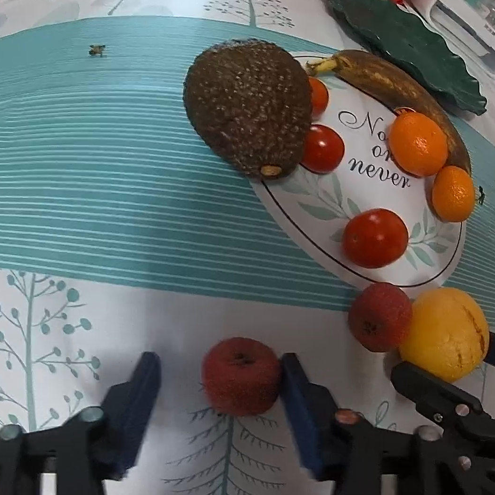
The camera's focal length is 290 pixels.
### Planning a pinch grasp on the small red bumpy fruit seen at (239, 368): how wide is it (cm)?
2.9

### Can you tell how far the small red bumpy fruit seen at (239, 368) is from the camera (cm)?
10.0

